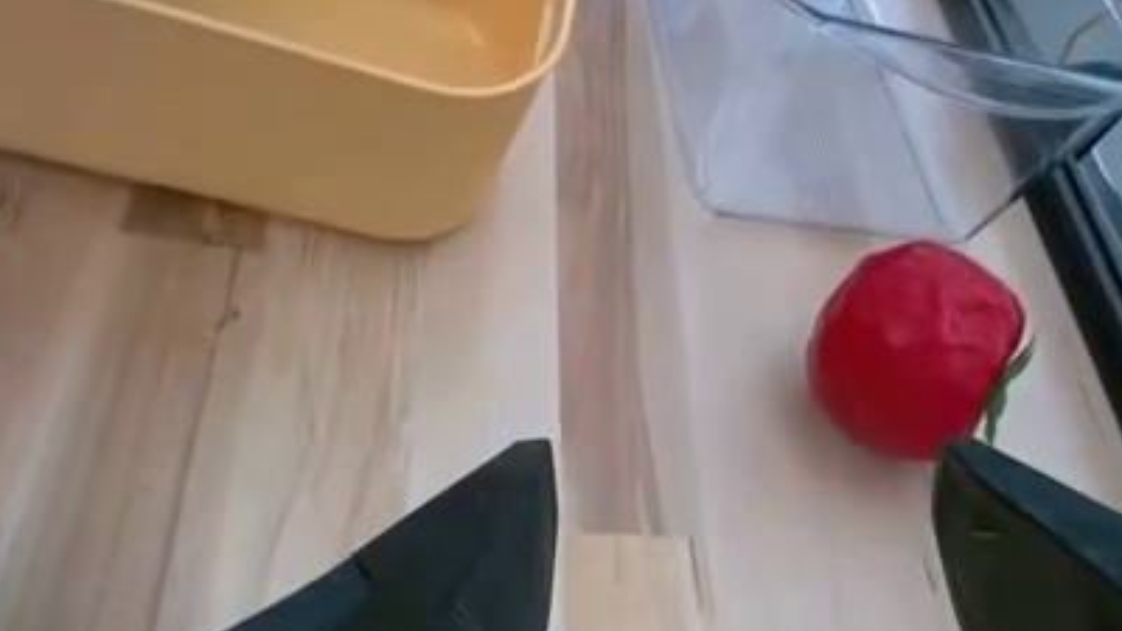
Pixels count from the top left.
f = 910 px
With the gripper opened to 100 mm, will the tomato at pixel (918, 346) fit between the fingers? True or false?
true
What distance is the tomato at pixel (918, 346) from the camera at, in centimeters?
27.1
